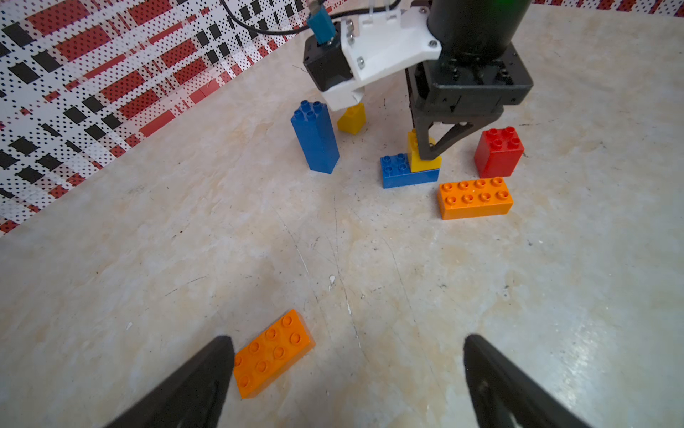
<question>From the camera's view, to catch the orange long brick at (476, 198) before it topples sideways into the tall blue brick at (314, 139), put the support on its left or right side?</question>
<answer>Left.</answer>
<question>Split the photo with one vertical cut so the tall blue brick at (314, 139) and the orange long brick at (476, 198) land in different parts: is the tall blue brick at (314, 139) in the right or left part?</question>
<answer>Left.</answer>
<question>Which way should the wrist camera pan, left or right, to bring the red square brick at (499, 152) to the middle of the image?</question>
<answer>Right.</answer>
